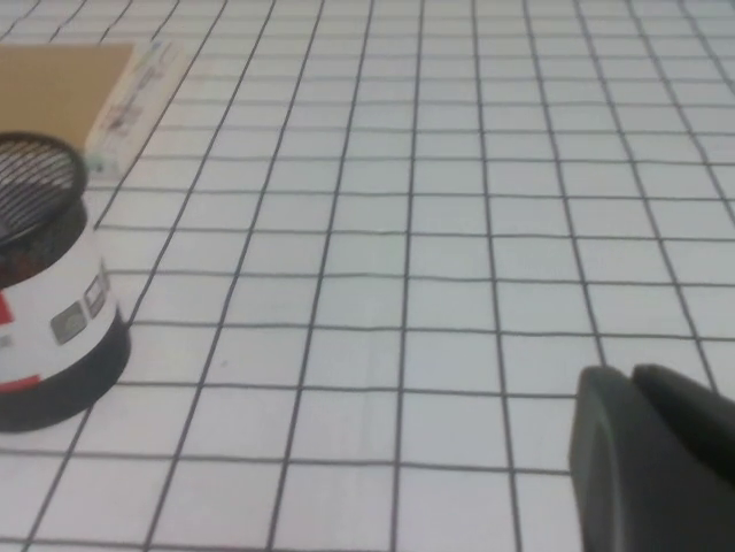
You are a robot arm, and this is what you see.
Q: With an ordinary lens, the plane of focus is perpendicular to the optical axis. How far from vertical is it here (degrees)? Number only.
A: 42
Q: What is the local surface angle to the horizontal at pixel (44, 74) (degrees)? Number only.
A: 4
